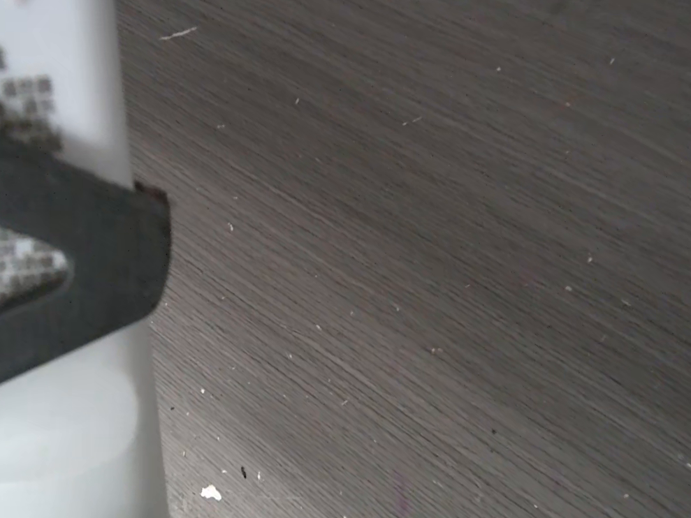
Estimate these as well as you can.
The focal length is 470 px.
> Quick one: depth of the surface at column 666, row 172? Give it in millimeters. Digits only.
246
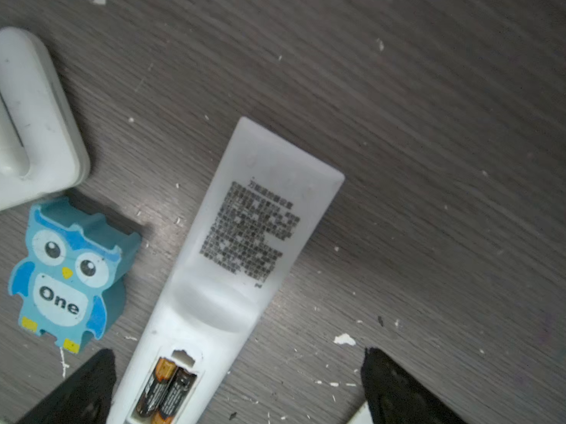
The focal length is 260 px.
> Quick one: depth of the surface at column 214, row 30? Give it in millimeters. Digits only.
107
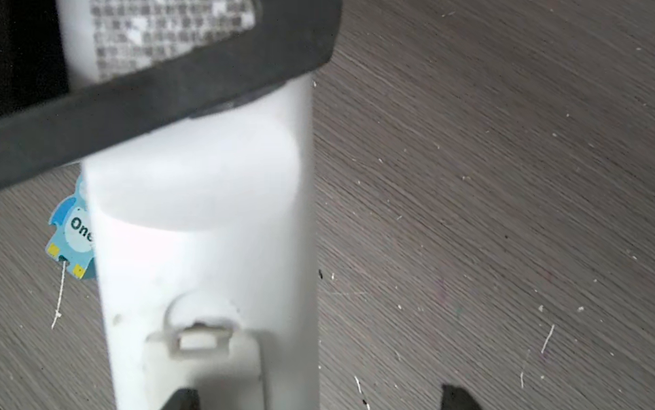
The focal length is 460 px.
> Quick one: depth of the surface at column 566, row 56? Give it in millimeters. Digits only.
284
